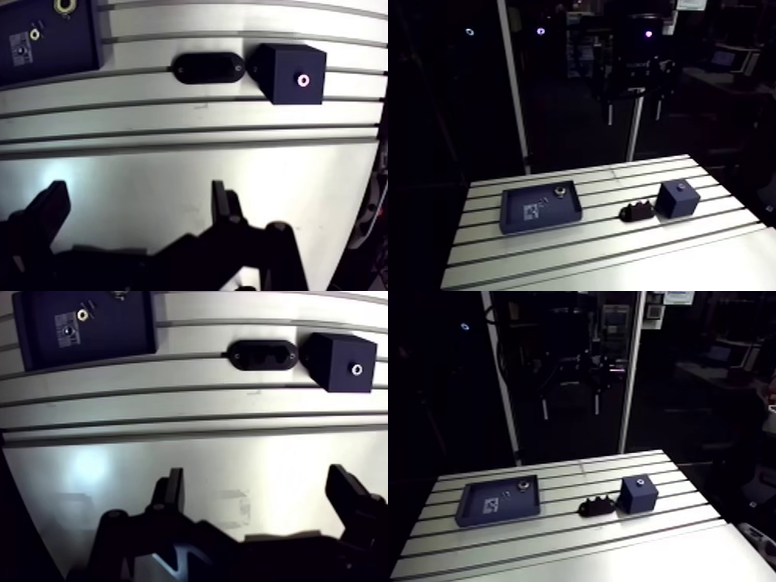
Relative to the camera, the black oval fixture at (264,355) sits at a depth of 40 cm.
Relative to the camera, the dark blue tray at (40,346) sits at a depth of 40 cm.
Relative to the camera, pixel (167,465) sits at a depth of 50 cm.
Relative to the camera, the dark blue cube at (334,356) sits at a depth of 35 cm.
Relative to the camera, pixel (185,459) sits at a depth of 49 cm.
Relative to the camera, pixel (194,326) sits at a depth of 40 cm.
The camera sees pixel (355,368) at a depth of 35 cm.
